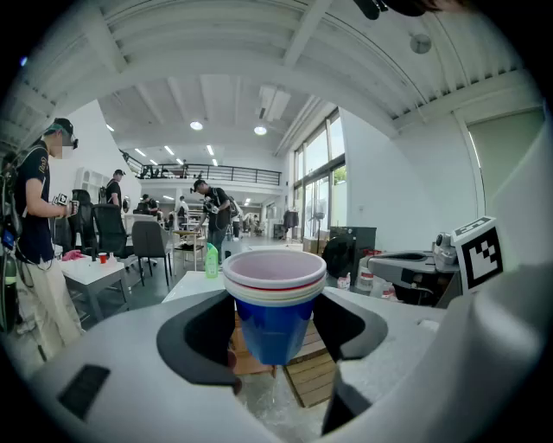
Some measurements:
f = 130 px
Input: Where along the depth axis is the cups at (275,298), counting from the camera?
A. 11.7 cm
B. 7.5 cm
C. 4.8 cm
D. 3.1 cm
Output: B
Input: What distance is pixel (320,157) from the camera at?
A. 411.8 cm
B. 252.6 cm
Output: A
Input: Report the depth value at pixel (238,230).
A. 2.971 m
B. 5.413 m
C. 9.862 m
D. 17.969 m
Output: B
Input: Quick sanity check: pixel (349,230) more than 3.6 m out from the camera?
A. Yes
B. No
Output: B
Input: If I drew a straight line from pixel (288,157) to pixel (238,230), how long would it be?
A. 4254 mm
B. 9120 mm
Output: A
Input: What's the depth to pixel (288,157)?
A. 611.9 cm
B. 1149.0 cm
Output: A
